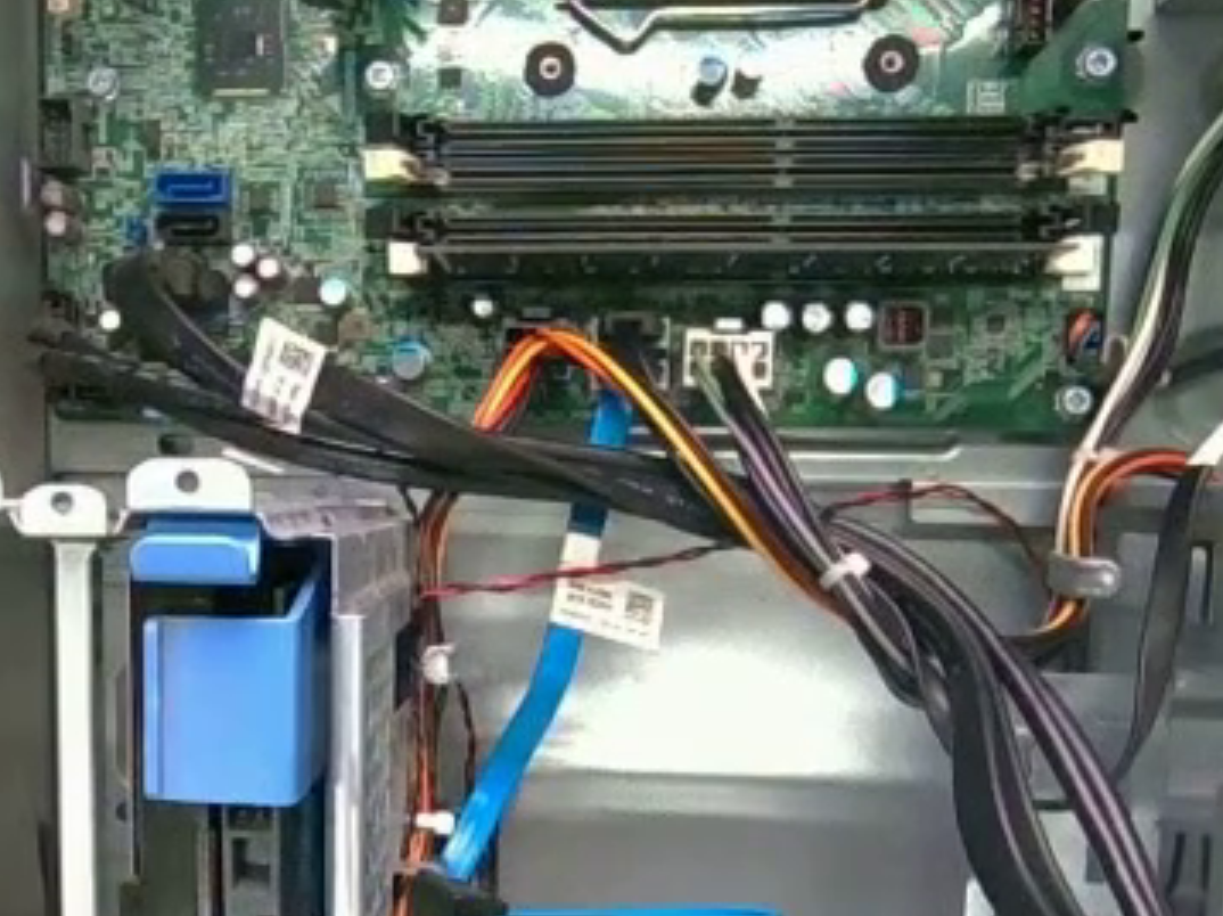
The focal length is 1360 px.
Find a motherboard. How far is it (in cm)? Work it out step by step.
Pixel: (698, 83)
Endpoints: (42, 123), (1115, 123)
Span in pixels = 1115 - 42 = 1073 px
Real span ~ 24.0 cm
Distance from the camera = focal length * real span / span in pixels = 1360 * 24.0 / 1073 = 30.4 cm
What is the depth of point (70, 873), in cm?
19.8
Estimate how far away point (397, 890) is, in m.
0.261
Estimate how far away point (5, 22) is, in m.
0.304
